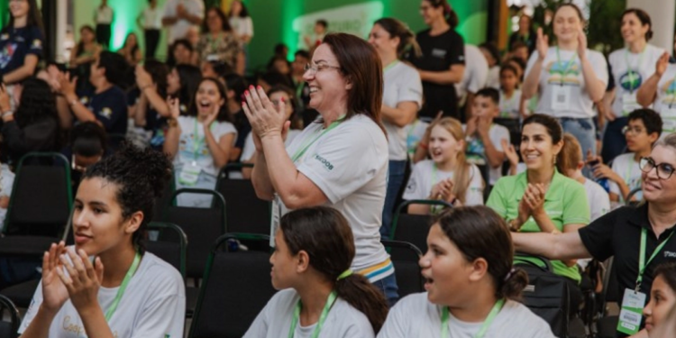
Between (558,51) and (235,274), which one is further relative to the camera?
(558,51)

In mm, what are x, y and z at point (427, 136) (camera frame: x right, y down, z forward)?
(593, -215, 7098)

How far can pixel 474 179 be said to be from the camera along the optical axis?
245 inches

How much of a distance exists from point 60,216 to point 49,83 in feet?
6.11

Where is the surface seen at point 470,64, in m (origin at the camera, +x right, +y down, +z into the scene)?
(1.14, -0.90, 9.23)

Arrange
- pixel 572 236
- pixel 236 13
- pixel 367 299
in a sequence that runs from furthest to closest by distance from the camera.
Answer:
pixel 236 13
pixel 572 236
pixel 367 299

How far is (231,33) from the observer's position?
12.0m

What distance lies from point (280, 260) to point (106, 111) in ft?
16.8

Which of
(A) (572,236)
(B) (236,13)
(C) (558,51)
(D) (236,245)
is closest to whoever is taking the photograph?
(A) (572,236)

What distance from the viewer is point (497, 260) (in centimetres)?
292

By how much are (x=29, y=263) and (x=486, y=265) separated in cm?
367

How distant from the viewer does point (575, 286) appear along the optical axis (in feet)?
15.8

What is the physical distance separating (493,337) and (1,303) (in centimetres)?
168

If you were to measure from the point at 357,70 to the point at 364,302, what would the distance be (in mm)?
715

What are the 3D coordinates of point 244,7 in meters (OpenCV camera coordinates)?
(-1.16, -2.00, 13.29)

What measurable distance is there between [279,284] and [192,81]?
206 inches

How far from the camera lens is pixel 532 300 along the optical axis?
12.7 ft

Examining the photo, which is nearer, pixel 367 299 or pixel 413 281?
pixel 367 299

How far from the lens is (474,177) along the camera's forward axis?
6238 millimetres

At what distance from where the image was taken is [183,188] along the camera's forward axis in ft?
19.0

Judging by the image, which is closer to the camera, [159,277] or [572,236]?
[159,277]

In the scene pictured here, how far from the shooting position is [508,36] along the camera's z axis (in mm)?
14570

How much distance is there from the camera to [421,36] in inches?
311
